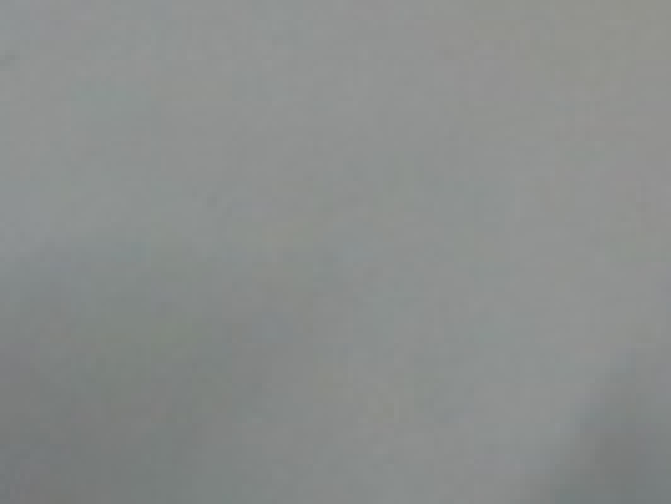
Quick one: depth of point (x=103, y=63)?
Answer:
I'd say 0.194 meters.
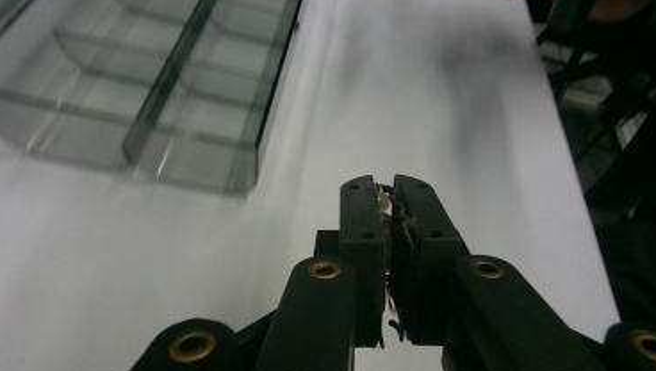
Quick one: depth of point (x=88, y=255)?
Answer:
I'd say 0.177 meters.
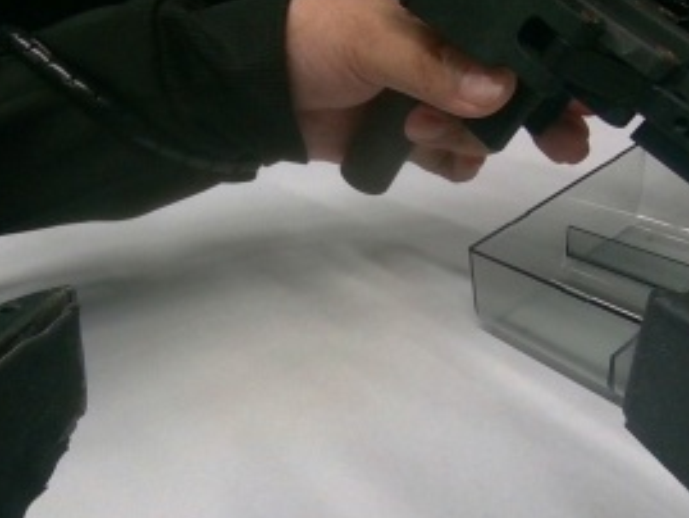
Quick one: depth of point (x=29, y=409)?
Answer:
I'd say 0.067 meters.
